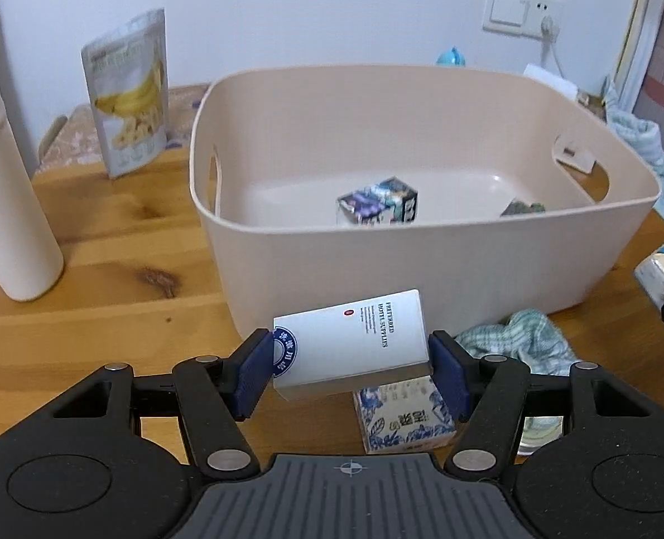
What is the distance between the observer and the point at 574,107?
0.29 meters

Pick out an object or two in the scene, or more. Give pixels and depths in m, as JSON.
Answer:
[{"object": "small dark printed box", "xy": [378, 203], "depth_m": 0.255}, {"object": "blue-and-white patterned pack", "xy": [401, 414], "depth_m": 0.210}, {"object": "banana snack bag", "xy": [127, 105], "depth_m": 0.354}, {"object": "green checked cloth", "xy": [514, 339], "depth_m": 0.218}, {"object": "beige tub", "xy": [465, 259], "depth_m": 0.190}]

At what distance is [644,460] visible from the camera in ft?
0.16

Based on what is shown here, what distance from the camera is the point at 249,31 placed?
1.730 ft

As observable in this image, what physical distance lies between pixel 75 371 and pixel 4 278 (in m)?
0.10

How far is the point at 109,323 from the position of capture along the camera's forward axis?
267 millimetres

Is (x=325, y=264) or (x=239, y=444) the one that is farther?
(x=325, y=264)

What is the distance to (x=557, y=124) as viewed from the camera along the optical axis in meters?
0.31

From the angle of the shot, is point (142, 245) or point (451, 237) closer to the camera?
point (451, 237)

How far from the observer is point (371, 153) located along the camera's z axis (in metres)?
0.36

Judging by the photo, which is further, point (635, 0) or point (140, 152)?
point (635, 0)

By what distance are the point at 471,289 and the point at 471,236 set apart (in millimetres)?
46

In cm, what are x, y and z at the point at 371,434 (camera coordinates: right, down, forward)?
(2.0, 8.6, 20.4)

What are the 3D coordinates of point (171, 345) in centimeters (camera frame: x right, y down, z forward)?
(-10.7, 5.1, 25.9)

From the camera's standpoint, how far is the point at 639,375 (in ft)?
0.79

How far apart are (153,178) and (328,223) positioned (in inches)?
7.61

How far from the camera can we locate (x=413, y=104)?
1.111ft

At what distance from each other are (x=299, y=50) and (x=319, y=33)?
0.04 meters
